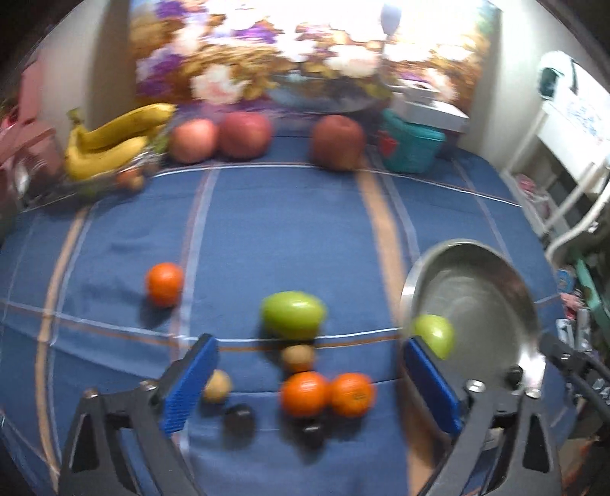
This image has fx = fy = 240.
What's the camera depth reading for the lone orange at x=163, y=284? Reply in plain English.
Looking through the camera, the lone orange at x=163, y=284 is about 6.6 inches away.

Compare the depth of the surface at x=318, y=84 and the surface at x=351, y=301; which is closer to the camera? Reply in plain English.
Of the surface at x=318, y=84 and the surface at x=351, y=301, the camera is closer to the surface at x=351, y=301.

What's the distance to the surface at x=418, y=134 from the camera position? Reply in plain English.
The surface at x=418, y=134 sits 10.0 inches from the camera.

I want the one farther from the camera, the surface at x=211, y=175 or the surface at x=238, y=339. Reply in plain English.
In terms of distance to the camera, between the surface at x=211, y=175 and the surface at x=238, y=339 the larger belongs to the surface at x=211, y=175.

